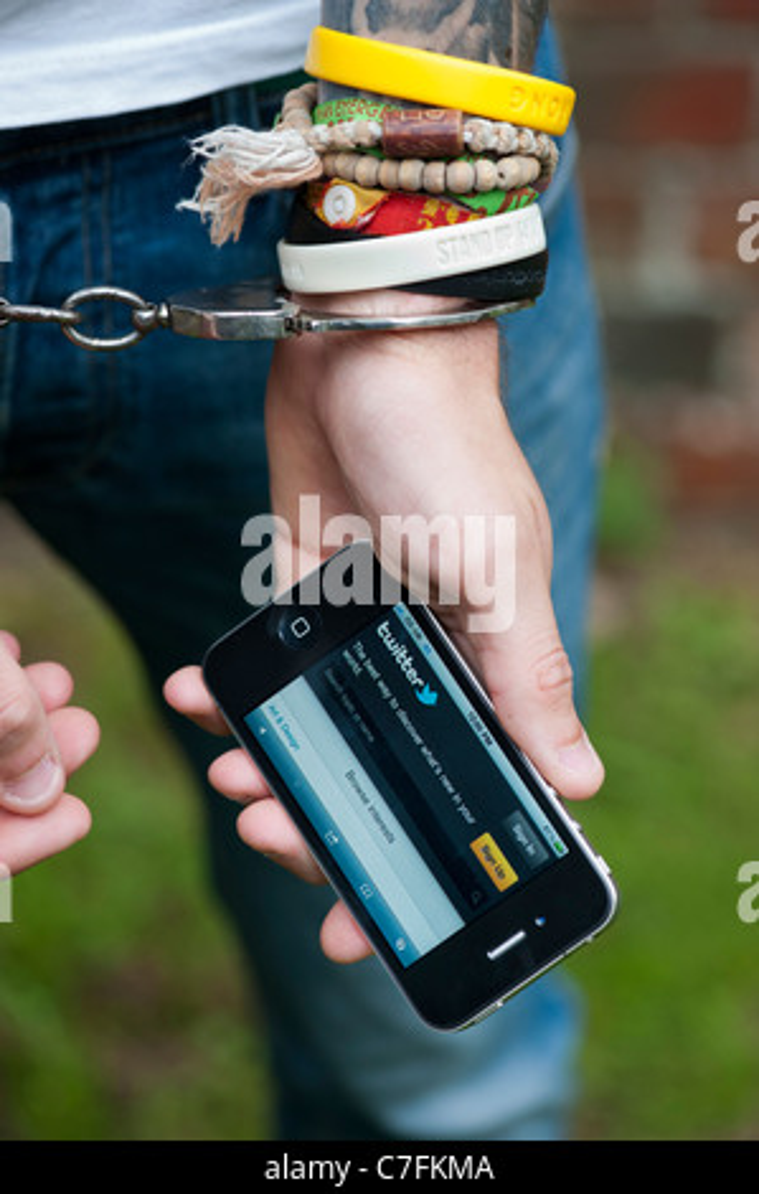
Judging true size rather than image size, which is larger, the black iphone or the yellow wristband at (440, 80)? black iphone
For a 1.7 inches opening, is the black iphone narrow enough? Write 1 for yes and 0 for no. 0
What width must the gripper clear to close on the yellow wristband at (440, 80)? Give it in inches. 0.5
